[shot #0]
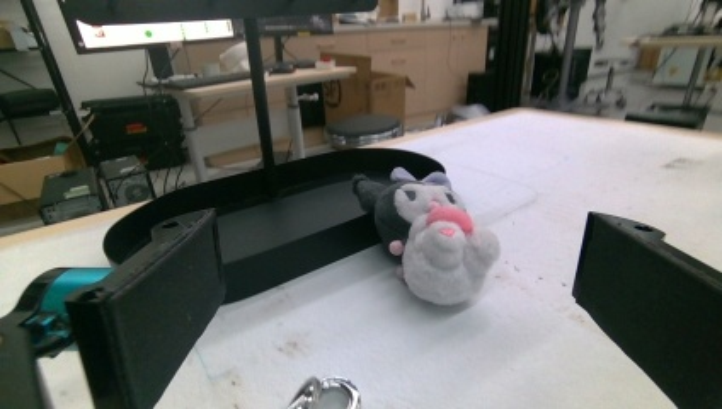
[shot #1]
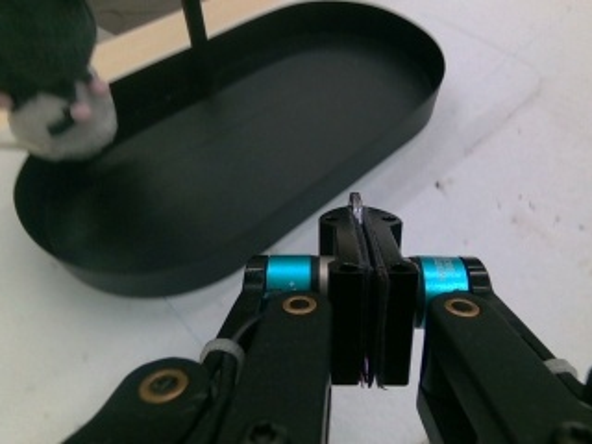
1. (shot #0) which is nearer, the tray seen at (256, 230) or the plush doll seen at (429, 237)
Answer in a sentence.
The plush doll is closest.
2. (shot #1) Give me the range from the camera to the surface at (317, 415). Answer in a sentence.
I'd say 2.0 inches.
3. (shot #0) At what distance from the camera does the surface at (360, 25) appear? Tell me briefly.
103.8 inches from the camera.
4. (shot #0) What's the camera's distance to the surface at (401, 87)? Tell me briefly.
Estimated at 90.4 inches.
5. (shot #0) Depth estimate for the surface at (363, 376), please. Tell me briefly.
7.2 inches or so.
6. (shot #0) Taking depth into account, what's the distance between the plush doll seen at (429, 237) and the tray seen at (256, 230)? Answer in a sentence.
It comes to 6.9 inches.
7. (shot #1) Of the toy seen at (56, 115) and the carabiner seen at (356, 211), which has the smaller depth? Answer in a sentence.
The closer one is the carabiner.
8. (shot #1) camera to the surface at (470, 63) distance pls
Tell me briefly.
Roughly 12.9 inches.
